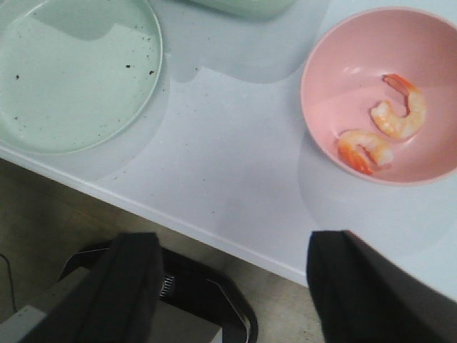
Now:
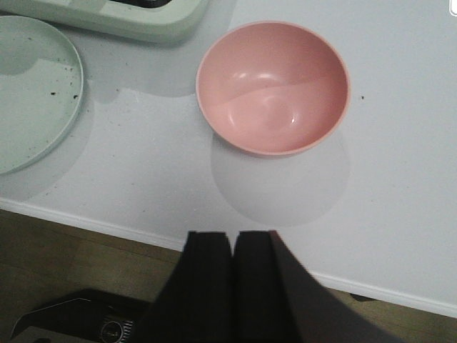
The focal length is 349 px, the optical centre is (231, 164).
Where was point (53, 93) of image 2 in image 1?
[128, 66]
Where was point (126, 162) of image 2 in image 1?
[199, 155]
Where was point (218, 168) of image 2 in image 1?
[301, 177]
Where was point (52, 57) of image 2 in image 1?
[130, 22]
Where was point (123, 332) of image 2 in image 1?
[164, 286]
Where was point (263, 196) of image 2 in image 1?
[351, 218]
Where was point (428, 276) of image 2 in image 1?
out of view
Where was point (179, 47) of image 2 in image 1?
[272, 23]
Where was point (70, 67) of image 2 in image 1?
[147, 36]
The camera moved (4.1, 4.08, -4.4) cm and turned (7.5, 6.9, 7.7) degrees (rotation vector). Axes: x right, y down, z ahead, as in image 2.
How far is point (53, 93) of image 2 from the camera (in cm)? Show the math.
Same point in image 1: (128, 66)
Lens distortion: small
Corrected for the turn = (128, 66) rotated by (-7.5, -6.9, -7.7) degrees = (74, 128)
Disparity in y = 128 - 93 = 35 px
Pixels from centre = 128 - 164 = -36 px
Depth = (focal length * move down - pixels from centre * move ahead) / disparity = (349 * 4.08 - (-36) * (-4.4)) / 35 = (1423.92 - 158.4) / 35 = 1265.52 / 35 = 36.2 cm
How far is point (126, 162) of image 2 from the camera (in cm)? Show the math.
Same point in image 1: (199, 155)
Lens distortion: small
Corrected for the turn = (199, 155) rotated by (-7.5, -6.9, -7.7) degrees = (158, 208)
Disparity in y = 208 - 162 = 46 px
Pixels from centre = 208 - 164 = 44 px
Depth = (focal length * move down - pixels from centre * move ahead) / disparity = (349 * 4.08 - 44 * (-4.4)) / 46 = (1423.92 - (-193.6)) / 46 = 1617.52 / 46 = 35.2 cm
